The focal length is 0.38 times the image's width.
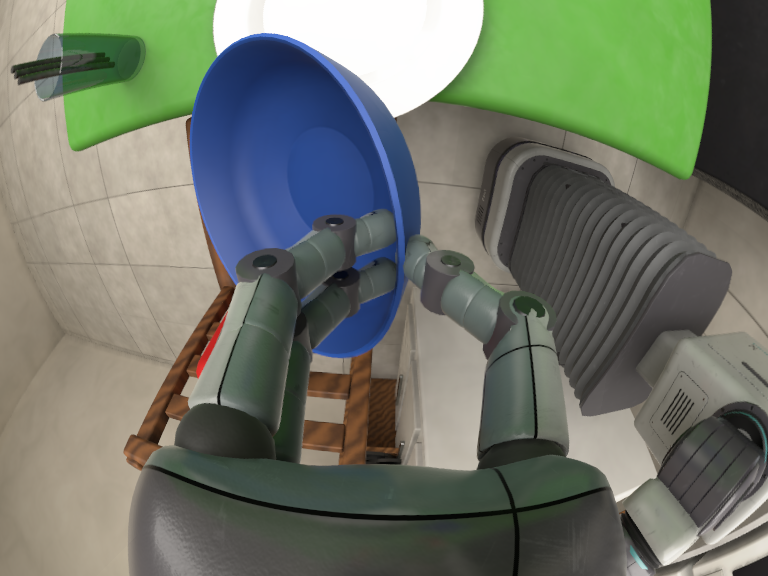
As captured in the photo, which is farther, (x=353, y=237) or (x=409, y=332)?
(x=409, y=332)

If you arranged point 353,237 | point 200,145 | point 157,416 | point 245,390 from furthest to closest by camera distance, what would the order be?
point 157,416 → point 200,145 → point 353,237 → point 245,390

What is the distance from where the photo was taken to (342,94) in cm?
14.5

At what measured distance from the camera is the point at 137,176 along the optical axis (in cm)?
99.8

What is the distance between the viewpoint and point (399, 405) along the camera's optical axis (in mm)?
1367

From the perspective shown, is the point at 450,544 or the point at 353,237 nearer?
the point at 450,544

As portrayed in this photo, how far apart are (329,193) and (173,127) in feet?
4.135

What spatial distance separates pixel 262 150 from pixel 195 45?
17.8 cm

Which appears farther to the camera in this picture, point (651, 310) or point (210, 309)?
point (210, 309)

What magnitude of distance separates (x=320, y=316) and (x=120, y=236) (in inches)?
74.63

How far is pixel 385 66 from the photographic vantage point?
0.712ft

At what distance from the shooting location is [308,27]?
7.52 inches

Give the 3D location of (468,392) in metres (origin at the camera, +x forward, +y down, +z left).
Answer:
(0.885, 0.342, -0.277)

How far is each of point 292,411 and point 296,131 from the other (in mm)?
202

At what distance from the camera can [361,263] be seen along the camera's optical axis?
0.217m

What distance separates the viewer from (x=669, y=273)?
303 millimetres

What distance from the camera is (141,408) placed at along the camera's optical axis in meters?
1.491

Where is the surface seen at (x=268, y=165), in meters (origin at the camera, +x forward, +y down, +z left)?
(0.225, -0.107, 0.101)

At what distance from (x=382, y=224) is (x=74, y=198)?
7.233 ft

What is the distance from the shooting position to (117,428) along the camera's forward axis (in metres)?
1.300

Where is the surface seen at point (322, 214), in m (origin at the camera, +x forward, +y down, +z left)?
(0.227, -0.059, 0.050)

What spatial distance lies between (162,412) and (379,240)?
22.99 inches

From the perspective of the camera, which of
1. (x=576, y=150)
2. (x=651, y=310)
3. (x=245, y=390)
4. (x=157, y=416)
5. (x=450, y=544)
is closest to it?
(x=450, y=544)
